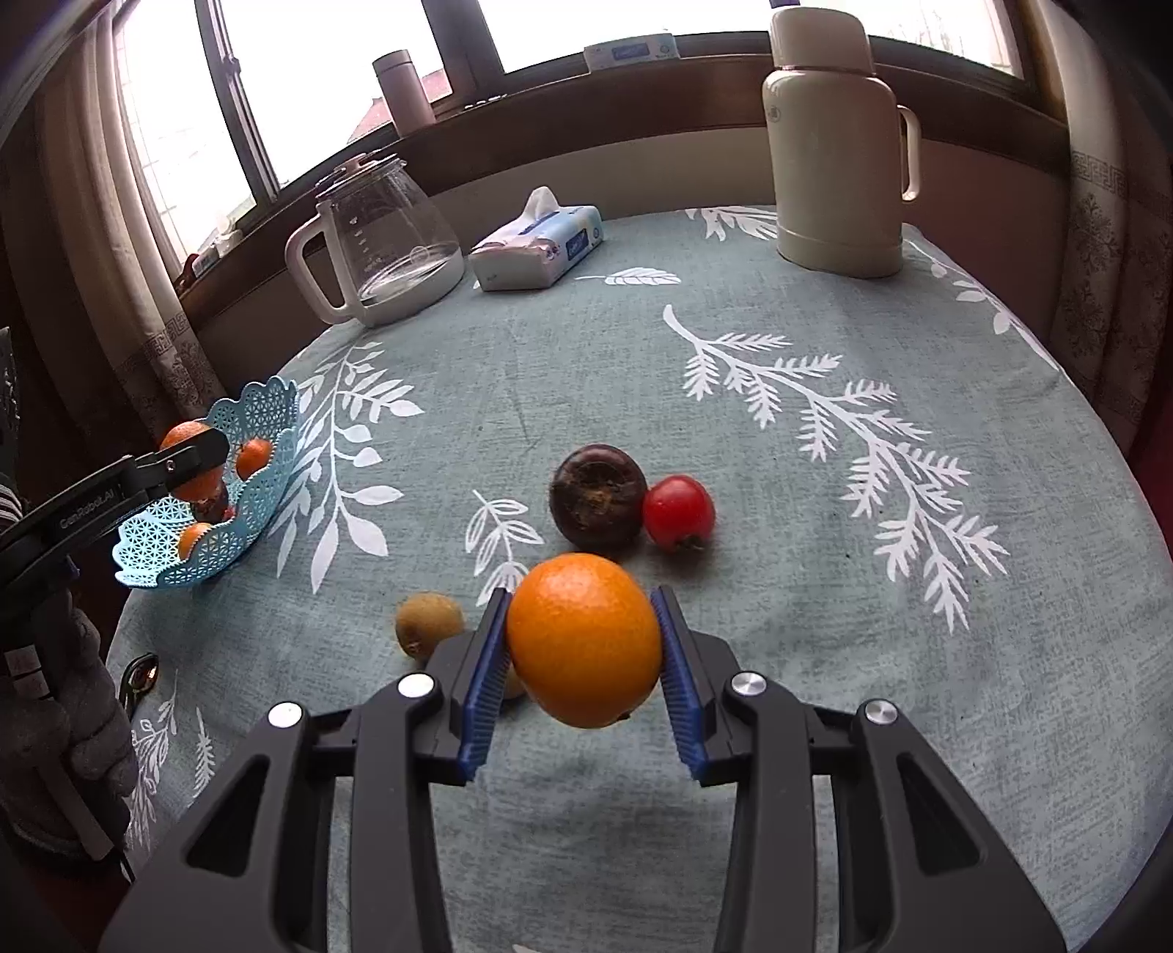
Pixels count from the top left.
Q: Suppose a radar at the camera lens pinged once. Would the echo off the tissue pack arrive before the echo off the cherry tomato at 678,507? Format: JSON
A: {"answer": "no"}
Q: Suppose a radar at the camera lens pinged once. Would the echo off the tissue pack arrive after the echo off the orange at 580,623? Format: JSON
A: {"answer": "yes"}
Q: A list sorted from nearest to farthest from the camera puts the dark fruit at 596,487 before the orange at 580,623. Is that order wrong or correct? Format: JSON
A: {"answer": "wrong"}
